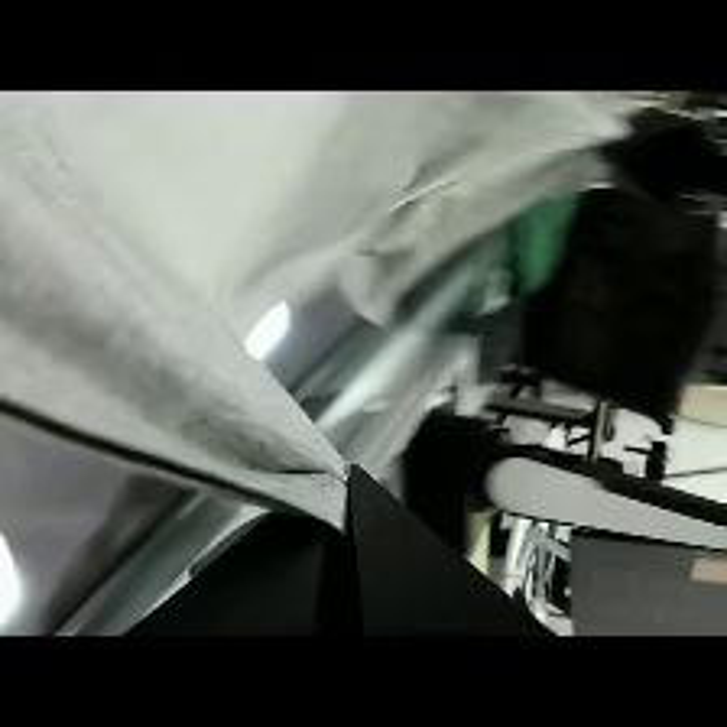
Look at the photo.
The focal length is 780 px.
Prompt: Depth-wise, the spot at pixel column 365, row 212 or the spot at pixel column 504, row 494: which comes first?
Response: The spot at pixel column 365, row 212

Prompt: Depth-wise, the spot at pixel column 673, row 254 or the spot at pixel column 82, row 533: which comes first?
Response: The spot at pixel column 82, row 533

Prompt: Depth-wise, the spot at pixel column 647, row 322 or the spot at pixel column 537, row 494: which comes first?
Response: The spot at pixel column 537, row 494

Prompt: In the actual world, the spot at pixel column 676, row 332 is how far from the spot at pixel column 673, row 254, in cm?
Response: 15.7 cm

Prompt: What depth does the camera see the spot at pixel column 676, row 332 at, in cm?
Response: 157.1 cm

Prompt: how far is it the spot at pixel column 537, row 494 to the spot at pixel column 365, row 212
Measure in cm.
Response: 31.1 cm

